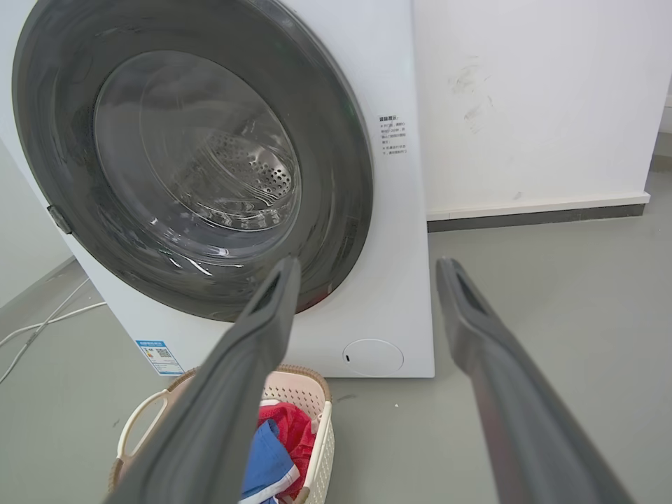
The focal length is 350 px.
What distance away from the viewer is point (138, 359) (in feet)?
2.988

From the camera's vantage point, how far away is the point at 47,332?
1.109 m

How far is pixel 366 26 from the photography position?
0.355m

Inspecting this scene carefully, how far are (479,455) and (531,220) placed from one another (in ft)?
2.530

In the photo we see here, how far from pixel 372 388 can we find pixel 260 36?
0.622 m

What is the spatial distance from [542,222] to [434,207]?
34.2 cm

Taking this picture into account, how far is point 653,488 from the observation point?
0.450 m

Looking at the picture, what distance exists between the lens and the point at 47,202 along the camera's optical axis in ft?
1.741

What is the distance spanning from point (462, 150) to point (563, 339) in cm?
57.6

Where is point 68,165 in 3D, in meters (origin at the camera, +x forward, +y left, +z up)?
(0.505, 0.377, 0.122)

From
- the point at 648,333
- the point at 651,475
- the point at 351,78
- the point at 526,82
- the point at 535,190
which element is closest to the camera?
the point at 351,78

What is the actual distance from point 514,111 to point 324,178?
0.752 metres

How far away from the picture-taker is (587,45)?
789 millimetres

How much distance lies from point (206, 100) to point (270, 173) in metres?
0.123

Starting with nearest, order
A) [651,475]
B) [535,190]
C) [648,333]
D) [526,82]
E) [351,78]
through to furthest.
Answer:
[351,78] < [651,475] < [648,333] < [526,82] < [535,190]

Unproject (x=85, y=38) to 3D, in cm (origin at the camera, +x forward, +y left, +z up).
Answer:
(39.5, 28.2, 24.0)

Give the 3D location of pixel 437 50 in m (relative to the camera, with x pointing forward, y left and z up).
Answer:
(0.869, -0.261, 0.522)

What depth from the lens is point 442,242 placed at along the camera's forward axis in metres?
1.086

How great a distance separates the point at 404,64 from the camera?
1.200 ft

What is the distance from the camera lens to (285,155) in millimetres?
481

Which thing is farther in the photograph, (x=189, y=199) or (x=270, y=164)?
(x=189, y=199)

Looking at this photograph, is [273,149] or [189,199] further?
[189,199]

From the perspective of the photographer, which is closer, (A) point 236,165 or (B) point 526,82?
(A) point 236,165
